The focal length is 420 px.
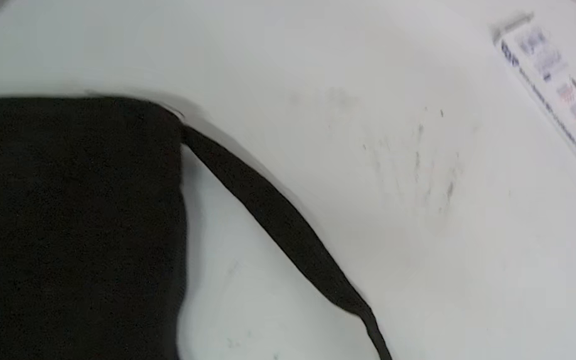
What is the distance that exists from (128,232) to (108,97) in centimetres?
7.3

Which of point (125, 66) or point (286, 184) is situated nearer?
point (286, 184)

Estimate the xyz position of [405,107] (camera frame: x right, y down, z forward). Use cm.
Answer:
(8.9, -5.1, 30.9)

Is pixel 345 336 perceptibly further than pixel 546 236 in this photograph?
No

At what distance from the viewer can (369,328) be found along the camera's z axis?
24.8cm

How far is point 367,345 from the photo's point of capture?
0.243 metres

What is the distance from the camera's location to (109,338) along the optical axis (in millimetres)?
229

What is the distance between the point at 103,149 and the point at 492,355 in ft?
0.827

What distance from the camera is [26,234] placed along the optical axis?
9.56 inches

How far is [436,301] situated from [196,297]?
0.472ft

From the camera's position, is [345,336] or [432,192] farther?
[432,192]

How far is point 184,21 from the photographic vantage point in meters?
0.320

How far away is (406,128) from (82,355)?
0.227 meters

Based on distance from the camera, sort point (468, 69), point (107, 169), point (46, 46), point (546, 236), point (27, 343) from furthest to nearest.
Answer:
point (468, 69) → point (46, 46) → point (546, 236) → point (107, 169) → point (27, 343)

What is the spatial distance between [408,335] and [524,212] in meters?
0.127

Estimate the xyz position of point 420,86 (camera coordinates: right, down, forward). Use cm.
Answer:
(10.3, -6.8, 31.7)

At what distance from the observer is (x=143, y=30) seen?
31.4 centimetres

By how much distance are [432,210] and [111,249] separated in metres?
0.189

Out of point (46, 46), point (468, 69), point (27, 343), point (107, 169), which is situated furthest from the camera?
point (468, 69)

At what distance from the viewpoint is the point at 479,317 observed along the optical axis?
0.251 metres

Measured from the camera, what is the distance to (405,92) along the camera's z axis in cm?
31.4

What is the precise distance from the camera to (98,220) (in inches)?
9.69

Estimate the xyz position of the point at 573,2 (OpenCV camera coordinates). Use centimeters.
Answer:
(27.8, -16.6, 37.3)
